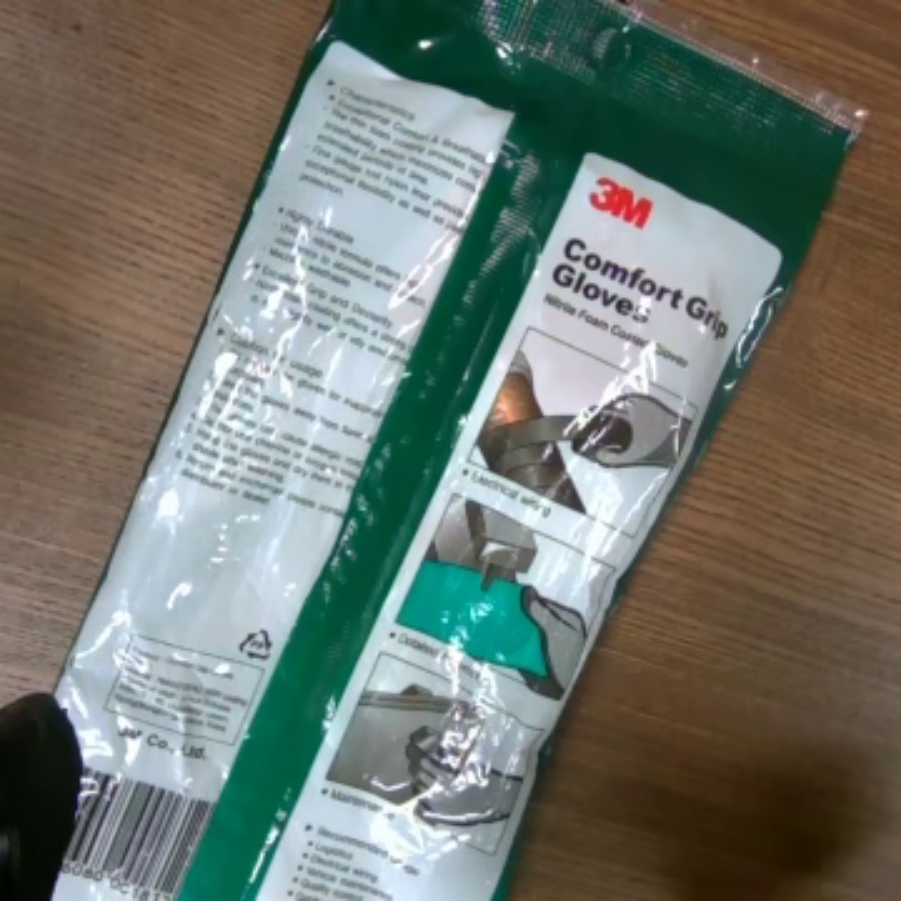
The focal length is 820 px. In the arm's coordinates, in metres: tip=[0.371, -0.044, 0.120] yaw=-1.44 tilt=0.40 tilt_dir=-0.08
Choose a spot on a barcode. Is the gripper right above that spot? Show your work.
Barcode: pixel (141, 824)
Going straight down, the gripper lands at: (461, 548)
Gap right in the picture: about -0.084 m
Gap up in the picture: about -0.074 m
Picture right, in the arm's axes = (cos(yaw), sin(yaw)) = (cos(-1.44), sin(-1.44)) = (0.130, -0.991)
Picture up, in the arm's axes = (-sin(yaw), cos(yaw)) = (0.991, 0.130)
Move = gap right * picture right + gap up * picture up = -0.084 * (0.130, -0.991) + (-0.074) * (0.991, 0.130) = (-0.084, 0.074) m
Target = tip + move = (0.371, -0.044) + (-0.084, 0.074) = (0.287, 0.030) m
Distance to move = sqrt((-0.084)^2 + 0.074^2) = 0.112 m
Lined up (within 0.02 m)? 0.112 >= 0.02, so no
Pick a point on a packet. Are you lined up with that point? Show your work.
Packet: pixel (546, 183)
Going straight down, the gripper lands at: (461, 548)
Gap right in the picture: about 0.020 m
Gap up in the picture: about 0.094 m
Picture right, in the arm's axes = (cos(yaw), sin(yaw)) = (cos(-1.44), sin(-1.44)) = (0.130, -0.991)
Picture up, in the arm's axes = (-sin(yaw), cos(yaw)) = (0.991, 0.130)
Move = gap right * picture right + gap up * picture up = 0.020 * (0.130, -0.991) + 0.094 * (0.991, 0.130) = (0.096, -0.008) m
Target = tip + move = (0.371, -0.044) + (0.096, -0.008) = (0.467, -0.052) m
Distance to move = sqrt(0.096^2 + (-0.008)^2) = 0.096 m
Lined up (within 0.02 m)? 0.096 >= 0.02, so no
